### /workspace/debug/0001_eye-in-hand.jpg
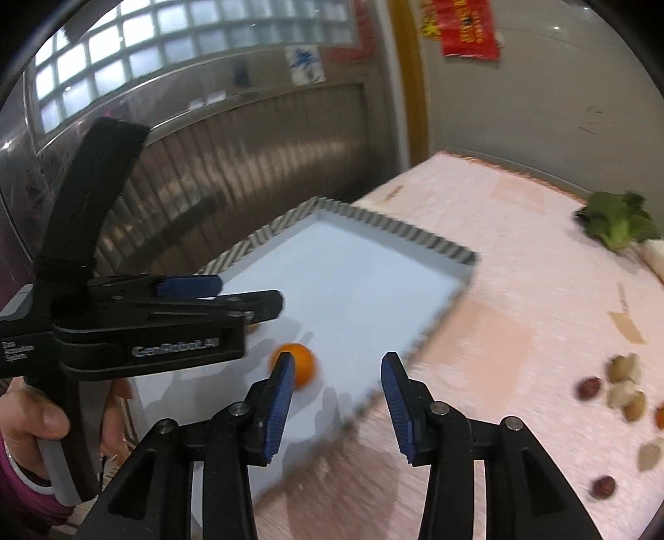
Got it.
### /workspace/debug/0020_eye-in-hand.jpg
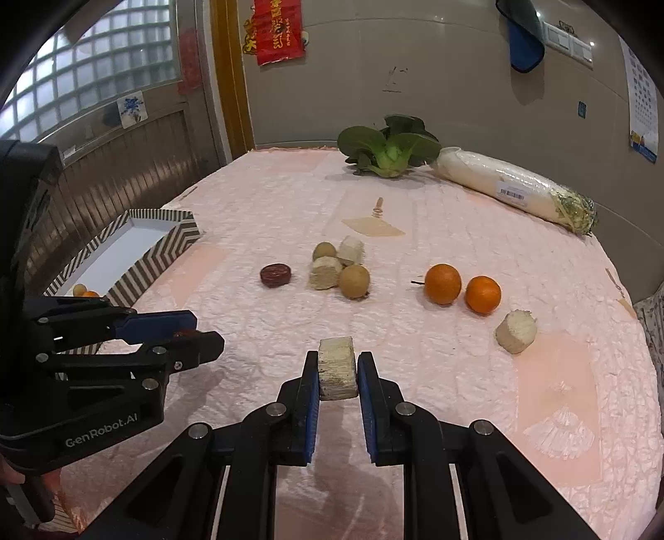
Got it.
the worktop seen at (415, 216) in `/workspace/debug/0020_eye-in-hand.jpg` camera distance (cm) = 31.0
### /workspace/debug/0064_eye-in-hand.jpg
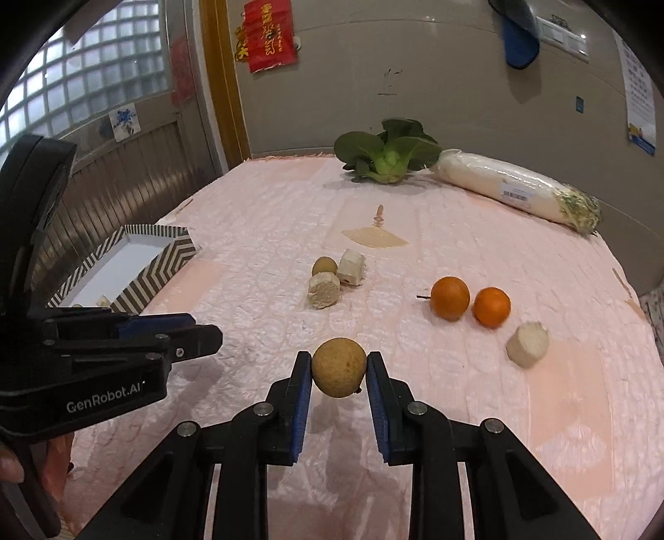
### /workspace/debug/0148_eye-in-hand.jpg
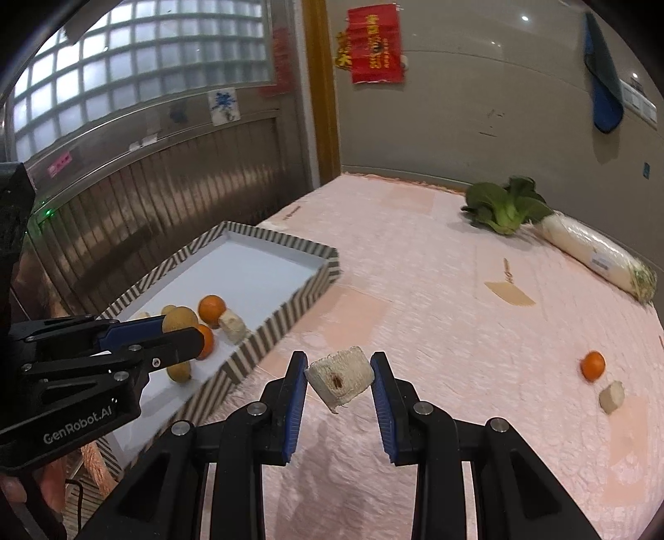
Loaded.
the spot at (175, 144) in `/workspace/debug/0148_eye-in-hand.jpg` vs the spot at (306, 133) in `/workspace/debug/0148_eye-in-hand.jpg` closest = spot at (175, 144) in `/workspace/debug/0148_eye-in-hand.jpg`
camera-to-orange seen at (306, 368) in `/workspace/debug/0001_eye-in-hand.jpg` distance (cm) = 17.3
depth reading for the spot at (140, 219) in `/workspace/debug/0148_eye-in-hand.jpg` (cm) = 35.6
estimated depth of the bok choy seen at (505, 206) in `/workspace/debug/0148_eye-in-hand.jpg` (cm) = 35.1
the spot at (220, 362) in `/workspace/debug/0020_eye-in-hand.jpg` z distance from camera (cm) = 17.7
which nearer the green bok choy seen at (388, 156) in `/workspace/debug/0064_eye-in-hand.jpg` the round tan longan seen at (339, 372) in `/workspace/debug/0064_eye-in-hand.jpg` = round tan longan
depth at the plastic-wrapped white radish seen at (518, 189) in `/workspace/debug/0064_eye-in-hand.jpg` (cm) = 29.2
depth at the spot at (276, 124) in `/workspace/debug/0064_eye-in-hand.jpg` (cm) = 66.5
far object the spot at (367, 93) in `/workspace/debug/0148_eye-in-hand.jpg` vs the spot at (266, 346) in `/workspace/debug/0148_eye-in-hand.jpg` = spot at (367, 93) in `/workspace/debug/0148_eye-in-hand.jpg`
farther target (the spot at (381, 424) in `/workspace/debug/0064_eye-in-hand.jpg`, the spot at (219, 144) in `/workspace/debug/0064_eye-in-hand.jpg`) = spot at (219, 144) in `/workspace/debug/0064_eye-in-hand.jpg`
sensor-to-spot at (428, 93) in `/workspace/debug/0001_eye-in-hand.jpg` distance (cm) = 52.9
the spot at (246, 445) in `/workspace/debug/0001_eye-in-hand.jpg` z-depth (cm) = 6.4
